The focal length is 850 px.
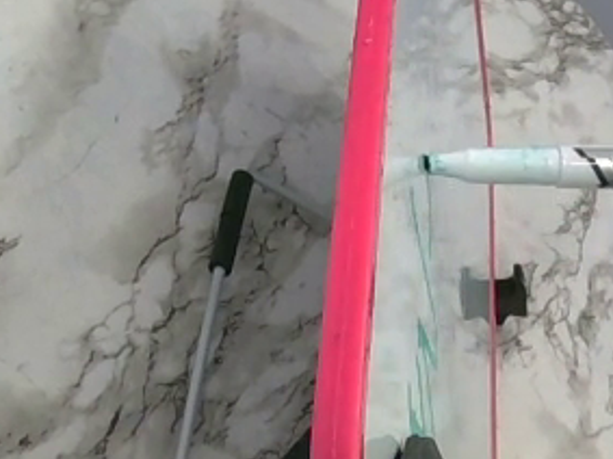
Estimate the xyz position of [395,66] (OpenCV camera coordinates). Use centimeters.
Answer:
(1.6, -2.9, 15.7)

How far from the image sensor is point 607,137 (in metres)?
0.65

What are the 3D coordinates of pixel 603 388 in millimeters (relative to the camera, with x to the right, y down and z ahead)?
(179, 95, 491)

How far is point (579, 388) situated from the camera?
0.48m

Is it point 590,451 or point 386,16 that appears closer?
point 386,16

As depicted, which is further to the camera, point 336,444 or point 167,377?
point 167,377

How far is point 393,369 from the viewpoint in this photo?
0.442 ft

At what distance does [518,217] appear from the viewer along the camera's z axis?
1.718 feet

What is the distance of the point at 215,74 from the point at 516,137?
8.99 inches

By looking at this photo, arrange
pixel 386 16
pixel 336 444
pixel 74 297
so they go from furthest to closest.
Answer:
pixel 74 297
pixel 386 16
pixel 336 444

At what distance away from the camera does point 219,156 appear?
407 millimetres

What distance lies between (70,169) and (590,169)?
23.2 cm

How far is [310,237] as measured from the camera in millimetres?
415

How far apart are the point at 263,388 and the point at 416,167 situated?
0.20 metres

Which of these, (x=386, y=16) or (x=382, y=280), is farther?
(x=386, y=16)

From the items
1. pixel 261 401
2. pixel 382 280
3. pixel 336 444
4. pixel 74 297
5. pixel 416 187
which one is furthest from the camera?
pixel 261 401

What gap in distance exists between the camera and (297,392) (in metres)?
0.36

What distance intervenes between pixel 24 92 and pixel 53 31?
1.50 inches

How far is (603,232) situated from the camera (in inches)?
22.65

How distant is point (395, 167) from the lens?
0.15 m

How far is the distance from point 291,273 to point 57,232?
106 mm

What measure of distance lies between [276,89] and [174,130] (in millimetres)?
74

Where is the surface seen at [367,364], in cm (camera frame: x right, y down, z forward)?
(0.8, 1.8, 11.2)
